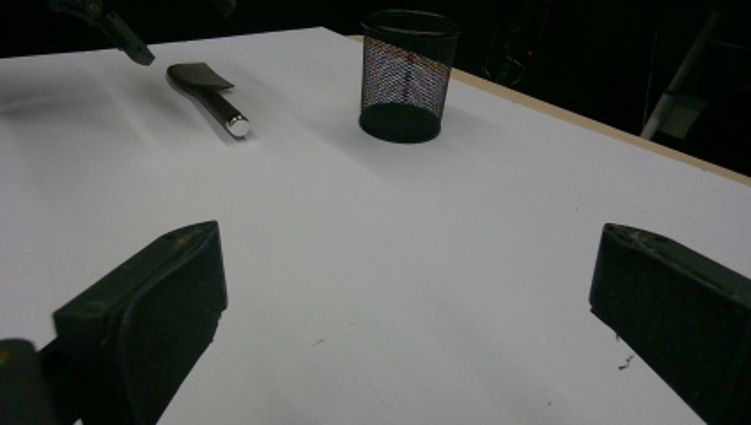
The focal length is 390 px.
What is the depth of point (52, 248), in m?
0.223
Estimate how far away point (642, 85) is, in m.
1.515
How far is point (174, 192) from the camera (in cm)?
27.5
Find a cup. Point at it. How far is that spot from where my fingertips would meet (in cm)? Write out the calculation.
Where the fingertips would meet: at (404, 241), depth ≈ 11.2 cm
Cup: at (410, 36), depth ≈ 30.0 cm
Ahead = object depth − fingertip depth = 30.0 − 11.2 = 18.8 cm
Right of the fingertips ≈ 1.9 cm
Down from the fingertips ≈ -14.7 cm
Total distance = √(ahead² + right² + down²) = √(18.8² + 1.9² + (-14.7)²) = 23.9 cm
